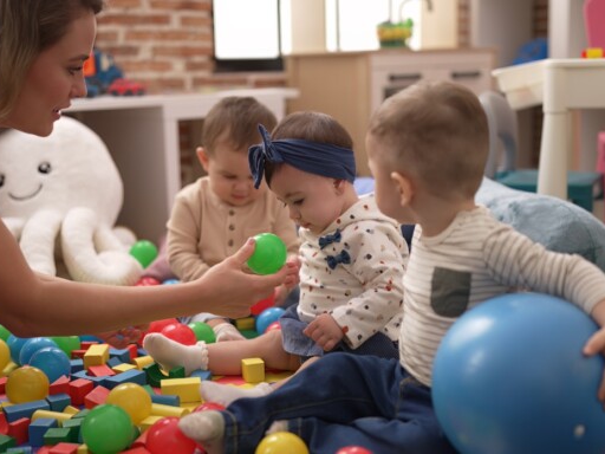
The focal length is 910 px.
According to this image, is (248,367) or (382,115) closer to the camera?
(382,115)

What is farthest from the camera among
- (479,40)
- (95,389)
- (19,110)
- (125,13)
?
(479,40)

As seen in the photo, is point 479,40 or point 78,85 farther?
point 479,40

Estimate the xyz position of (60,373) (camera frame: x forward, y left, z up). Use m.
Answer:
(2.24, 0.60, -0.36)

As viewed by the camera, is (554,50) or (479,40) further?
(479,40)

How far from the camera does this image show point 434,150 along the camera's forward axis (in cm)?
156

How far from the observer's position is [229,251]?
284 centimetres

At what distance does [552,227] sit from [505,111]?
1.58m

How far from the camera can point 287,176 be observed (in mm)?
2051

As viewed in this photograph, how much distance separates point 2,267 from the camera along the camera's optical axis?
5.21 ft

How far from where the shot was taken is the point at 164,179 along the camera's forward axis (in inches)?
163

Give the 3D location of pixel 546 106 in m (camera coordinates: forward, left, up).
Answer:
(2.83, -0.75, 0.37)

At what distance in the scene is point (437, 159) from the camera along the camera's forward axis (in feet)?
5.14

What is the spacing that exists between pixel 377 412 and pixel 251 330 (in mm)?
1044

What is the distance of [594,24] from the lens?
355 cm

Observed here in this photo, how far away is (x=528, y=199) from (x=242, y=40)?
3.39 metres

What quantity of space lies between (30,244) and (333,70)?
242 cm

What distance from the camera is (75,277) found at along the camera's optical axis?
10.7 feet

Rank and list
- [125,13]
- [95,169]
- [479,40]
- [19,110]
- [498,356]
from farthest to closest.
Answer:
[479,40], [125,13], [95,169], [19,110], [498,356]

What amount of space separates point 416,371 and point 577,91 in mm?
1428

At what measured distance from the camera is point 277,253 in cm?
202

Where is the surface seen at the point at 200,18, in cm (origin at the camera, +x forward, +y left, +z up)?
(508, 57, 117)

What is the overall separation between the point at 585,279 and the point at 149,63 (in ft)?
12.4
